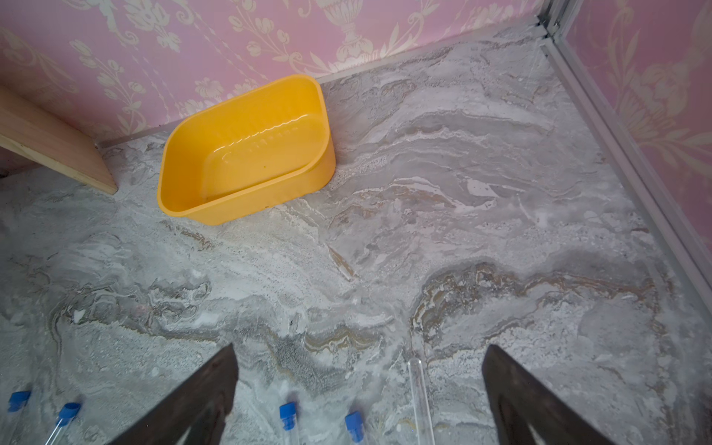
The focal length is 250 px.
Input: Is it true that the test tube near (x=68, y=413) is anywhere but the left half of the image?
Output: no
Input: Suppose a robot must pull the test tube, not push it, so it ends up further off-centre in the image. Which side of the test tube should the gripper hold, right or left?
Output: left
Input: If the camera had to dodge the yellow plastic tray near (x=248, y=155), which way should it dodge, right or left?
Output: right
